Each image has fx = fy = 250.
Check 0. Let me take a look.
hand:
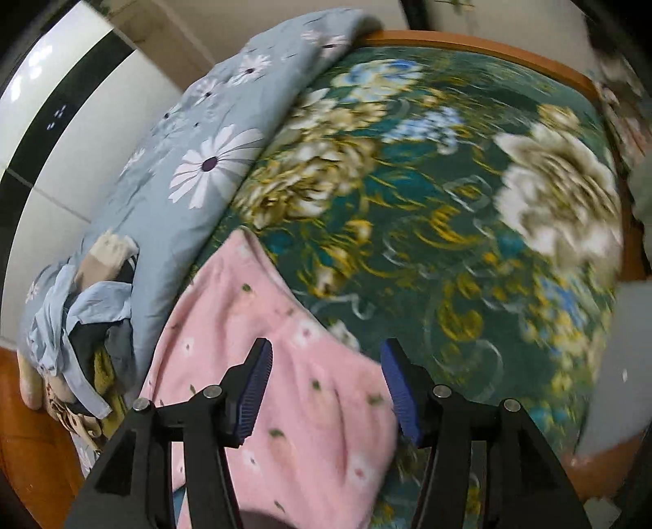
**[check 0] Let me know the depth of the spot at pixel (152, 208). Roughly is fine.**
~42cm.

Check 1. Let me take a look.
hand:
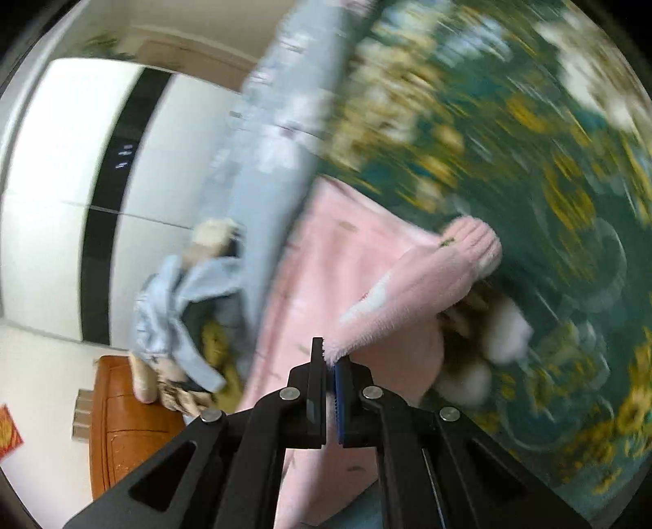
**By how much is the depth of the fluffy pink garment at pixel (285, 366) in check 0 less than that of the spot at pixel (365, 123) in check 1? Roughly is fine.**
8cm.

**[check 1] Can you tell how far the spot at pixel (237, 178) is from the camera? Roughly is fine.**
~68cm.

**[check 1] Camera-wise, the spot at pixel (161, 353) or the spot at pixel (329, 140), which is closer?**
The spot at pixel (329, 140).

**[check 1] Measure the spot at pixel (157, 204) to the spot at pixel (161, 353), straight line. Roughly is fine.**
~123cm.

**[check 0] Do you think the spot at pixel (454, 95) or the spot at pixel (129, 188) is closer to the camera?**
The spot at pixel (454, 95).

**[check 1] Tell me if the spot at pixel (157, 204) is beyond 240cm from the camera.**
No.

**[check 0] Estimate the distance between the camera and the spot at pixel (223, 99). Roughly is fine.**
~45cm.

